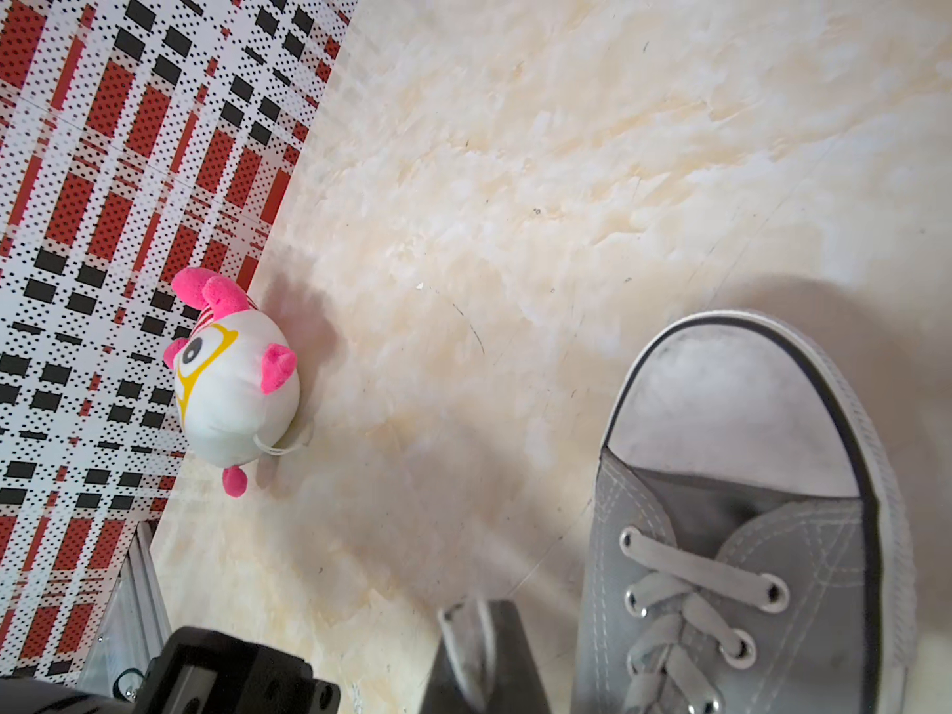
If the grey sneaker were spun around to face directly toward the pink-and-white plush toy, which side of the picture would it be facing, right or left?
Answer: Left.
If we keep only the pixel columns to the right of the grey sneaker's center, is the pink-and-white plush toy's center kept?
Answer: No.
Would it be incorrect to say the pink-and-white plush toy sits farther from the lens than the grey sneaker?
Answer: No.
